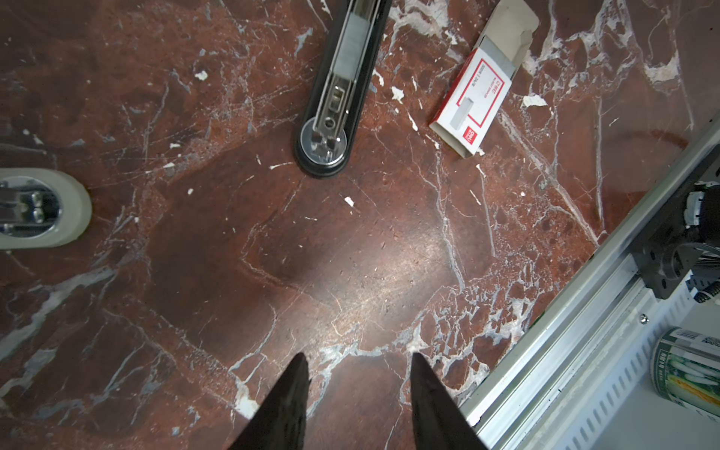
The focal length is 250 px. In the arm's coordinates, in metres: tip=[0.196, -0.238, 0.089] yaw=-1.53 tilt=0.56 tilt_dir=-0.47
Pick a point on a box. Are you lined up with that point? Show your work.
Box: at (461, 122)
Where the gripper would land: (320, 306)
Error right in the image ≈ 0.104 m
Error up in the image ≈ 0.123 m
Image right, in the arm's axes = (cos(yaw), sin(yaw)) = (cos(-1.53), sin(-1.53)) = (0.041, -0.999)
Image up, in the arm's axes = (-sin(yaw), cos(yaw)) = (0.999, 0.041)
Move = error right × image right + error up × image up = 0.104 × (0.041, -0.999) + 0.123 × (0.999, 0.041) = (0.127, -0.099) m
New position = tip + move = (0.196, -0.238) + (0.127, -0.099) = (0.323, -0.337) m
Distance to move = √(0.127² + (-0.099)²) = 0.161 m
Lined up (within 0.02 m)? 0.161 ≥ 0.02, so no
